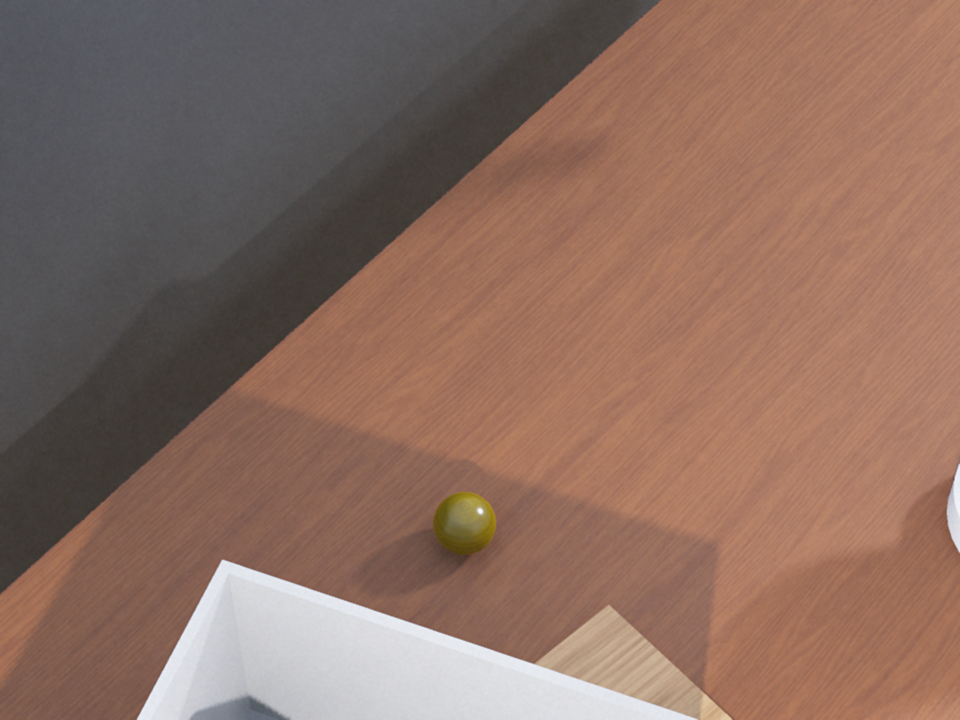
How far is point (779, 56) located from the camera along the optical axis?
1796 mm

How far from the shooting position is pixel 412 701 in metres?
1.330

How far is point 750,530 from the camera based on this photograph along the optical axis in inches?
59.69

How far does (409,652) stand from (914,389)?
49.3 cm

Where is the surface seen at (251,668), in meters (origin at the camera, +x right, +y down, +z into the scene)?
(-0.143, 0.194, 1.377)

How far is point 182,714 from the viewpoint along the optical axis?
128.6 cm

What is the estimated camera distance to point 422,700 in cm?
132.4

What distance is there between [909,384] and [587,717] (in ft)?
1.488

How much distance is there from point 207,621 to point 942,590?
20.31 inches

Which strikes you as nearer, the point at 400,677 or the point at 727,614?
the point at 400,677

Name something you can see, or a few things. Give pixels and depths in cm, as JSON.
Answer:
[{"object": "ball", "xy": [464, 523], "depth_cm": 147.2}]

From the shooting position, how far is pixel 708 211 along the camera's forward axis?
169.3 centimetres

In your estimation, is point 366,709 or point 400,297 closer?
point 366,709

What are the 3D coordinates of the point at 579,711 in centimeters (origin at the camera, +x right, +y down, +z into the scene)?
(5.7, 20.2, 126.2)

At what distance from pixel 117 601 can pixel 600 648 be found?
32.6cm

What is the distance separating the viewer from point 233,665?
4.452ft

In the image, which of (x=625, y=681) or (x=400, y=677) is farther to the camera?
(x=625, y=681)

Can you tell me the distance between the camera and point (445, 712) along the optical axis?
1325 mm
